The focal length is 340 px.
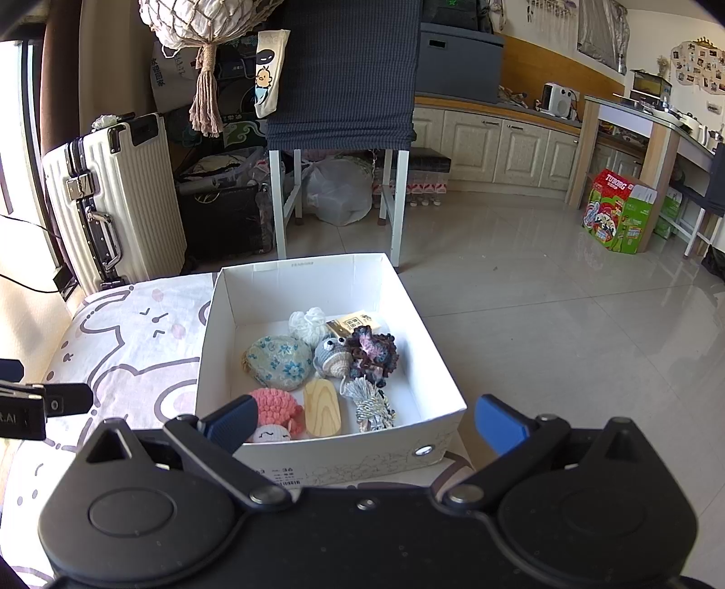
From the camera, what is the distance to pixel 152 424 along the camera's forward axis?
373 mm

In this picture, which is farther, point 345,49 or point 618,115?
point 618,115

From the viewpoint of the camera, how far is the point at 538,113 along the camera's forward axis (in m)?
1.441

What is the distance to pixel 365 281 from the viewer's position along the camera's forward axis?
54.8 centimetres

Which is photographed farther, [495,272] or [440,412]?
[495,272]

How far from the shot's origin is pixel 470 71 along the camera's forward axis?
1244 millimetres

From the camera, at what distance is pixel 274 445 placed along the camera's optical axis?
0.264 m

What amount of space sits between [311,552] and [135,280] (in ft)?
2.662

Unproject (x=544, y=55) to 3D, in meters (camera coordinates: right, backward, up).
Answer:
(1.226, -1.597, 1.820)

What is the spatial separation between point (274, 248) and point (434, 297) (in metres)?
0.550

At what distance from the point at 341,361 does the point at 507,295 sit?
0.677 metres

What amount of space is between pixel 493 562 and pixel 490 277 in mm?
1049

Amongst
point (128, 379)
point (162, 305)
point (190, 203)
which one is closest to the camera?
point (128, 379)

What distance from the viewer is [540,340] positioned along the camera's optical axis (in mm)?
790

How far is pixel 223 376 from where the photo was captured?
0.411 m

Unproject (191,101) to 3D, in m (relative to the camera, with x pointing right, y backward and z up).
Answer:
(-0.730, -1.035, 0.873)

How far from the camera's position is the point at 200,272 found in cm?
96.5

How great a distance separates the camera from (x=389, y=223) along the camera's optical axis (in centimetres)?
127.5

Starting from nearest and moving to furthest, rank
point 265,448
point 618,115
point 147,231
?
point 265,448 → point 147,231 → point 618,115

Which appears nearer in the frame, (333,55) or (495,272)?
(333,55)

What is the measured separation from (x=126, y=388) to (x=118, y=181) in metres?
0.413

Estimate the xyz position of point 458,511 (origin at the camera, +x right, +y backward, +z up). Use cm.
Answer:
(1.6, -5.1, -3.5)

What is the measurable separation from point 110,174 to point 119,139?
2.85 inches
